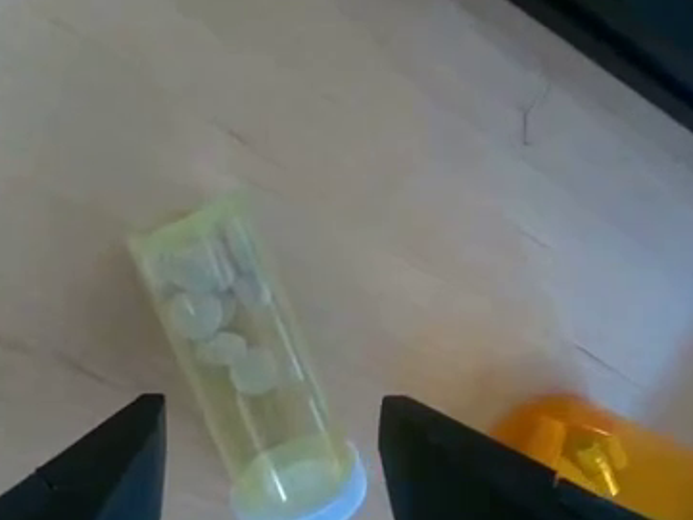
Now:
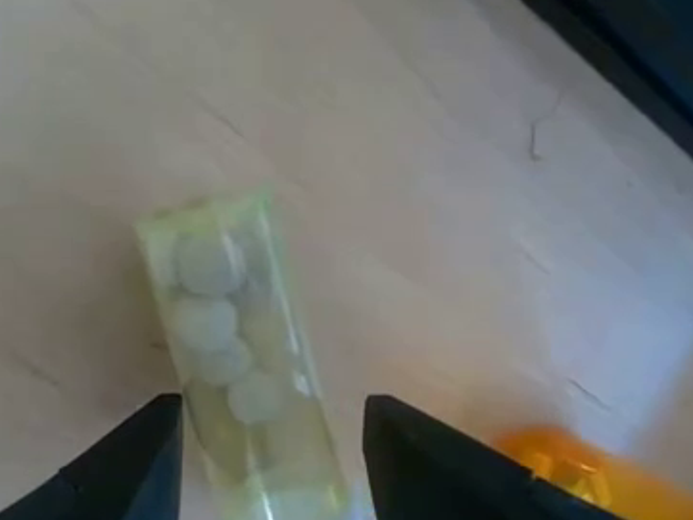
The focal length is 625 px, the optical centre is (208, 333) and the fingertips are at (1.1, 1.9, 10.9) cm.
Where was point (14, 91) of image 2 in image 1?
[36, 121]
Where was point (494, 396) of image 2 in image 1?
[502, 366]
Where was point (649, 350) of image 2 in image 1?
[656, 315]
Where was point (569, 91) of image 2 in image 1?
[557, 76]
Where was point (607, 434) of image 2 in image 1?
[618, 398]
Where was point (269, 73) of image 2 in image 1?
[265, 86]
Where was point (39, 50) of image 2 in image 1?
[56, 84]
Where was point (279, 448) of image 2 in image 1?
[281, 428]
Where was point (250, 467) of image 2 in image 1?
[256, 447]
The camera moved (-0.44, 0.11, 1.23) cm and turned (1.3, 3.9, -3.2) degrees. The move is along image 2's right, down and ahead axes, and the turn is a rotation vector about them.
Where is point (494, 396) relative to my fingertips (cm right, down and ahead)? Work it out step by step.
In image 1: (502, 366)
Lens distortion: small
Without the rotation = (502, 366) rotated by (-1.3, -3.9, 3.2) degrees = (449, 394)
Parallax in x = 449 - 494 = -45 px
Pixels from centre = 449 - 208 = 241 px
Depth = (focal length × move right - pixels from centre × move ahead) / parallax = (625 × (-0.44) - 241 × 1.23) / (-45) = (-275 - 296.43) / (-45) = -571.43 / (-45) = 12.7 cm
Right of the camera = (x - centre x) × depth / focal length = (494 - 208) × 12.7 / 625 = 5.8 cm
Down from the camera = (y - centre y) × depth / focal length = (396 - 333) × 12.7 / 625 = 1.3 cm
Offset = (right, down, depth) - fingertips = (5.8, 1.3, 12.7) - (1.1, 1.9, 10.9) = (4.7, -0.6, 1.8) cm
Between the fingers? no
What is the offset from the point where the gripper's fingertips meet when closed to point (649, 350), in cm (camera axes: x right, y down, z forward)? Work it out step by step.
In image 1: (656, 315)
Lens distortion: small
Without the rotation = (656, 315) rotated by (-1.3, -3.9, 3.2) degrees = (594, 352)
Parallax in x = 594 - 649 = -55 px
Pixels from centre = 594 - 208 = 386 px
Depth = (focal length × move right - pixels from centre × move ahead) / parallax = (625 × (-0.44) - 386 × 1.23) / (-55) = (-275 - 474.78) / (-55) = -749.78 / (-55) = 13.6 cm
Right of the camera = (x - centre x) × depth / focal length = (649 - 208) × 13.6 / 625 = 9.6 cm
Down from the camera = (y - centre y) × depth / focal length = (350 - 333) × 13.6 / 625 = 0.4 cm
Offset = (right, down, depth) - fingertips = (9.6, 0.4, 13.6) - (1.1, 1.9, 10.9) = (8.5, -1.5, 2.7) cm
Between the fingers? no
